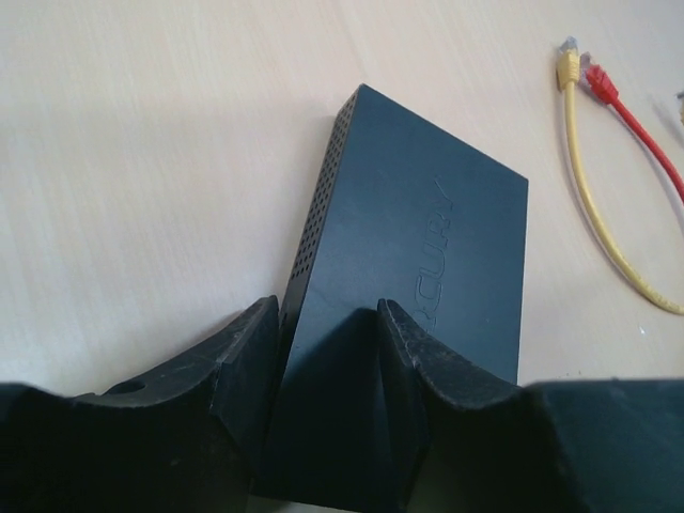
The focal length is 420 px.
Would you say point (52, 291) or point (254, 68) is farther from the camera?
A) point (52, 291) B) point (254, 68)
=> B
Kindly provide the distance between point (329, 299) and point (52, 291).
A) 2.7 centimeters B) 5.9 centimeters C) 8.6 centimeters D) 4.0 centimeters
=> C
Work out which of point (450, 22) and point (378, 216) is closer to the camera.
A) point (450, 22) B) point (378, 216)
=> B
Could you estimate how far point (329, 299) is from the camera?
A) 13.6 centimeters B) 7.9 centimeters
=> A
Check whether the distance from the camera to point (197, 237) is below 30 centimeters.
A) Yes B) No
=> A
